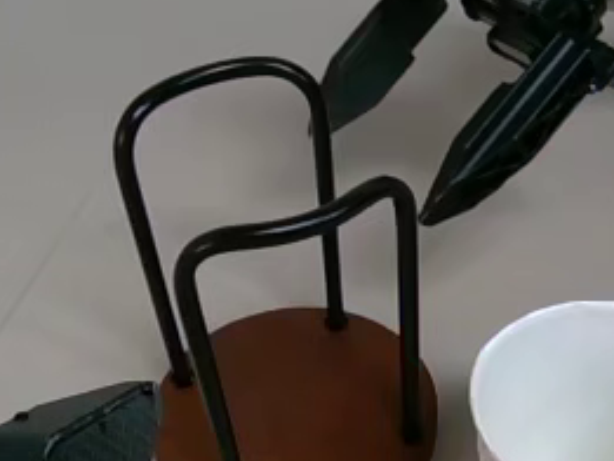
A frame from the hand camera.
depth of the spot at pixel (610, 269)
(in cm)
approx. 37.5 cm

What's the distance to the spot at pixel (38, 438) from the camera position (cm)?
approx. 7.6 cm

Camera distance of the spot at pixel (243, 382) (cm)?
approx. 33.6 cm

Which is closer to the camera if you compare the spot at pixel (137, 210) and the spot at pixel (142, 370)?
the spot at pixel (137, 210)

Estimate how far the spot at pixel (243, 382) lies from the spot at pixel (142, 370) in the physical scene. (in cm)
approx. 4.4 cm

